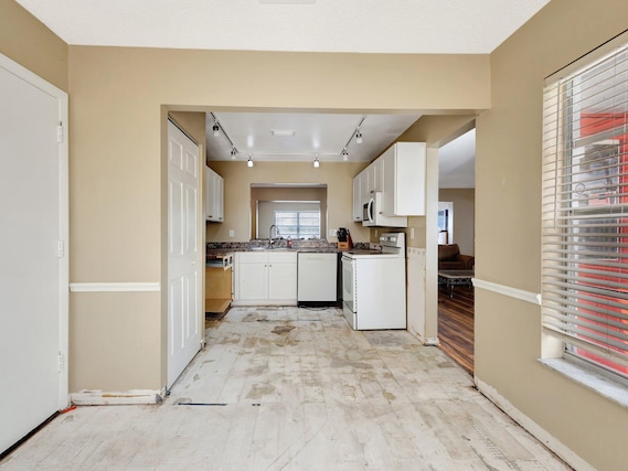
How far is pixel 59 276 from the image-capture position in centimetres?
204

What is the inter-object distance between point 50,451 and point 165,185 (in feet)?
5.37

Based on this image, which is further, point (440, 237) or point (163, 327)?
point (440, 237)

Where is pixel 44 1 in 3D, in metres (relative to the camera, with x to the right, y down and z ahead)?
(-1.46, -1.26, 1.73)

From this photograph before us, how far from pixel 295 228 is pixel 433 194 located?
5.29 metres

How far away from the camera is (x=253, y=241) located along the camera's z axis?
578 centimetres

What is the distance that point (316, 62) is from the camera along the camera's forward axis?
2.27 m

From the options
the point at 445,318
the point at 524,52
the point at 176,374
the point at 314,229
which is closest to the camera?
the point at 524,52

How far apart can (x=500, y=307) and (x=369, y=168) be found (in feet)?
9.17

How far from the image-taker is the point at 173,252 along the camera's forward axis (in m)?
2.54

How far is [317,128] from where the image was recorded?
150 inches

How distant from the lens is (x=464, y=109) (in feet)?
7.74

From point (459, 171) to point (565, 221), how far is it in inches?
198

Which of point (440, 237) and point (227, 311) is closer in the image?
point (227, 311)

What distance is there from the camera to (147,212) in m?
2.18

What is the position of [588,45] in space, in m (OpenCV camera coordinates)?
(1.28, -0.89, 1.57)

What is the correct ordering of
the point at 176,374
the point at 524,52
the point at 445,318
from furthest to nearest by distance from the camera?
the point at 445,318
the point at 176,374
the point at 524,52

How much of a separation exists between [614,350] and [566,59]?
4.63 feet

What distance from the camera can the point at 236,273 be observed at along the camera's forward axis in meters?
5.09

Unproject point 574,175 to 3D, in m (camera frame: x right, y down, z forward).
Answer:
(1.32, -0.30, 1.71)

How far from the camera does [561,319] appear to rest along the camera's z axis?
171 cm

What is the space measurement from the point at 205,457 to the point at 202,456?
0.02 metres

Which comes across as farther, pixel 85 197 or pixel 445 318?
pixel 445 318
